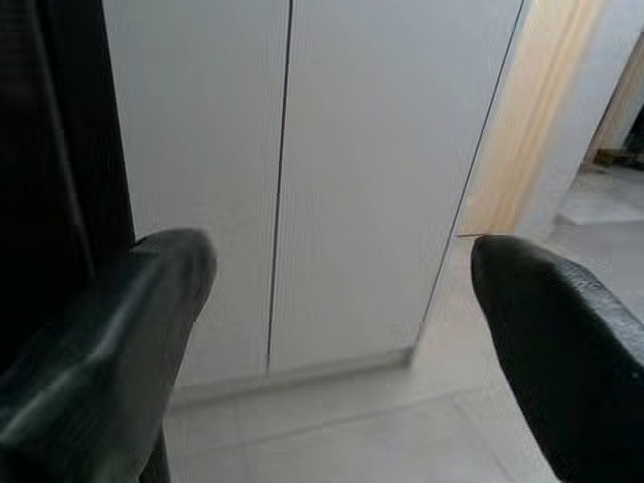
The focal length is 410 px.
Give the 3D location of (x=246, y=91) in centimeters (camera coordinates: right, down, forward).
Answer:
(-11.3, -21.6, 60.4)

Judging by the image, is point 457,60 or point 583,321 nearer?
point 583,321

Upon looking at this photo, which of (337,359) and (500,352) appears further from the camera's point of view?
(337,359)

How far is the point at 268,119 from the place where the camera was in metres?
0.63

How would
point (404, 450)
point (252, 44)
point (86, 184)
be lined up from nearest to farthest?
point (86, 184) < point (252, 44) < point (404, 450)

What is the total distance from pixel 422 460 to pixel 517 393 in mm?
942

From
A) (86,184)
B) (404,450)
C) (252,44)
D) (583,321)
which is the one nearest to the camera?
(583,321)

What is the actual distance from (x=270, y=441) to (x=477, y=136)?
77.0cm

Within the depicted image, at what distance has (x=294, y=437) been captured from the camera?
910mm

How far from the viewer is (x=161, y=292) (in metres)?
0.07

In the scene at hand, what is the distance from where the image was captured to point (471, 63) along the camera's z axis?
684mm

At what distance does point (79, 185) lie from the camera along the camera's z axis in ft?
0.28

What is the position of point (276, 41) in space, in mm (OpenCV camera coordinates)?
(-66, -279, 581)

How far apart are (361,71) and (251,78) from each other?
17.3cm

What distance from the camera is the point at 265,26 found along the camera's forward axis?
568mm

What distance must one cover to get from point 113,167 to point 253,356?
0.84m

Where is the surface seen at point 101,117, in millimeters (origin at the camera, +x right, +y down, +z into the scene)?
(-46, -25, 85)

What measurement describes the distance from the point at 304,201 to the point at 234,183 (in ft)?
0.42

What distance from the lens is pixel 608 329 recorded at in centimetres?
6.1

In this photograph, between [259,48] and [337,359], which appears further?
[337,359]

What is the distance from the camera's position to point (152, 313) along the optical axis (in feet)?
0.23

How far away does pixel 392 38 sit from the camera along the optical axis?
62.4 centimetres

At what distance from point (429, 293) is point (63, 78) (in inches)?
35.87
